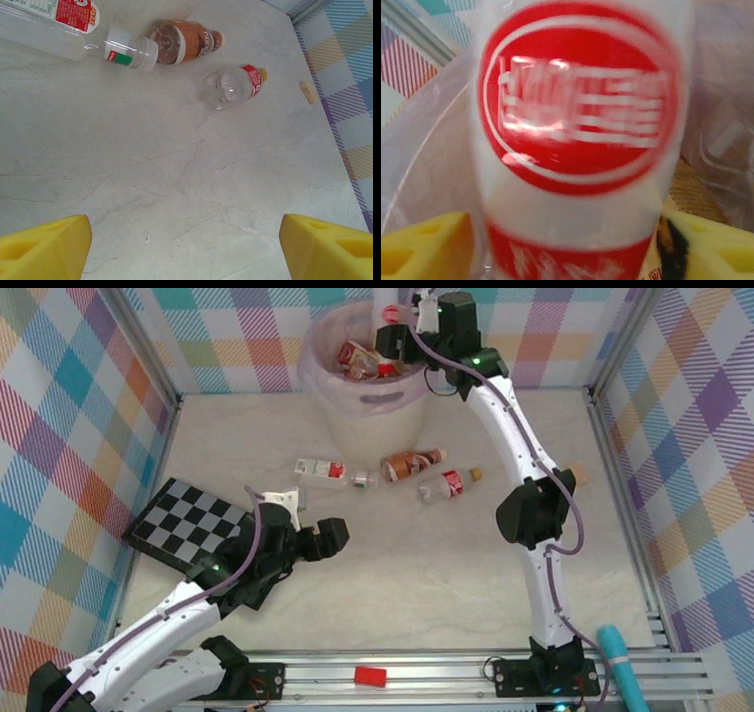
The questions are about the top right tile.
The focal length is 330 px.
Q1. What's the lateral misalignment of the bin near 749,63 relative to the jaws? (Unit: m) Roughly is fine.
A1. Right: 0.12 metres

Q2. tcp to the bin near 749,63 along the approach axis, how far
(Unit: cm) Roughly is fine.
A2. About 12 centimetres

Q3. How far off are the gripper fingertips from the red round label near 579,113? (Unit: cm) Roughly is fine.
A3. About 4 centimetres

